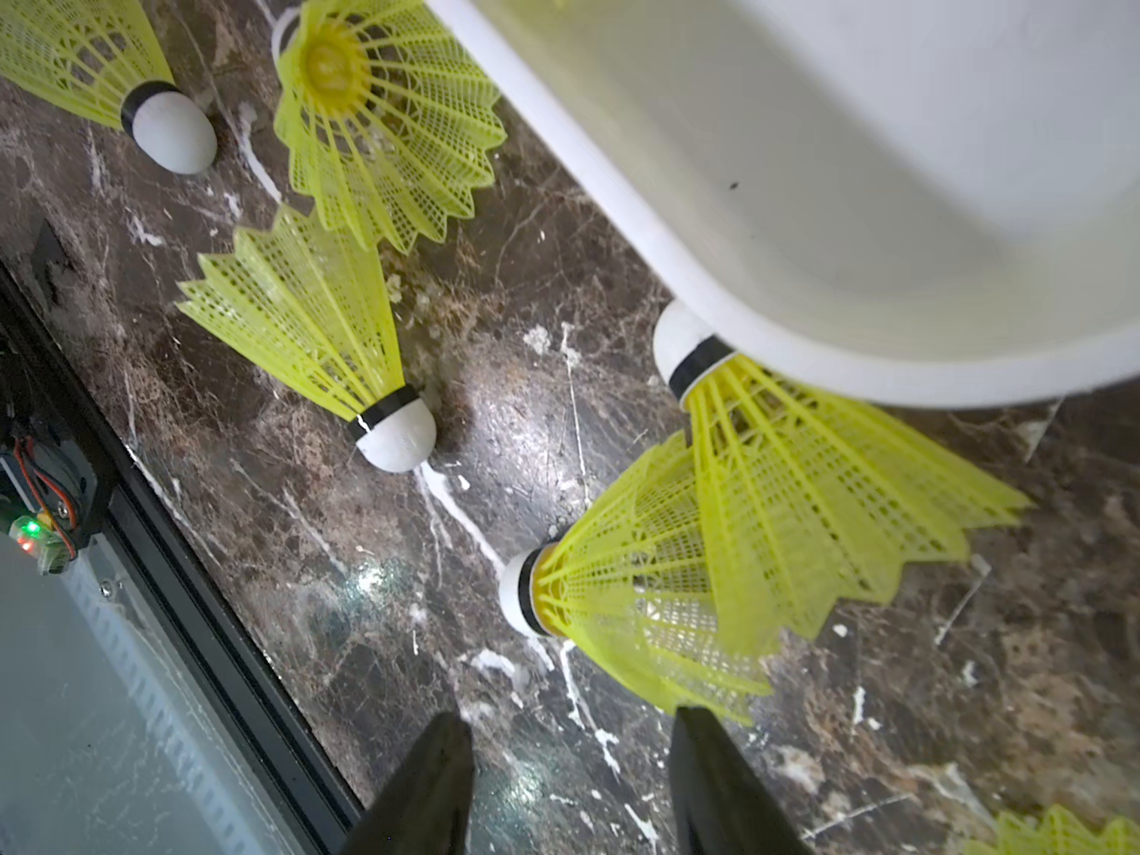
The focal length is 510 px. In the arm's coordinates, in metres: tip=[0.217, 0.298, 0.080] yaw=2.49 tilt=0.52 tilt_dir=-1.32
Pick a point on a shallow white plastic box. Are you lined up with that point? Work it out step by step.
Shallow white plastic box: pixel (957, 201)
Going straight down, the gripper lands at: (667, 587)
Offset right in the image ~ 0.064 m
Offset up in the image ~ 0.099 m
Image right, in the arm's axes = (cos(yaw), sin(yaw)) = (cos(2.49), sin(2.49)) = (-0.795, 0.606)
Image up, in the arm's axes = (-sin(yaw), cos(yaw)) = (-0.606, -0.795)
Move = offset right * image right + offset up * image up = 0.064 * (-0.795, 0.606) + 0.099 * (-0.606, -0.795) = (-0.111, -0.040) m
New position = tip + move = (0.217, 0.298) + (-0.111, -0.040) = (0.106, 0.258) m
Distance to move = sqrt((-0.111)**2 + (-0.040)**2) = 0.118 m
Lined up (within 0.02 m)? 0.118 >= 0.02, so no
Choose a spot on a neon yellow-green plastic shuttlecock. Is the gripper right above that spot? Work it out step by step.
Neon yellow-green plastic shuttlecock: pixel (386, 123)
Going straight down, the gripper lands at: (667, 587)
Offset right in the image ~ -0.100 m
Offset up in the image ~ 0.140 m
Image right, in the arm's axes = (cos(yaw), sin(yaw)) = (cos(2.49), sin(2.49)) = (-0.795, 0.606)
Image up, in the arm's axes = (-sin(yaw), cos(yaw)) = (-0.606, -0.795)
Move = offset right * image right + offset up * image up = -0.100 * (-0.795, 0.606) + 0.140 * (-0.606, -0.795) = (-0.005, -0.172) m
New position = tip + move = (0.217, 0.298) + (-0.005, -0.172) = (0.212, 0.126) m
Distance to move = sqrt((-0.005)**2 + (-0.172)**2) = 0.172 m
Lined up (within 0.02 m)? 0.172 >= 0.02, so no
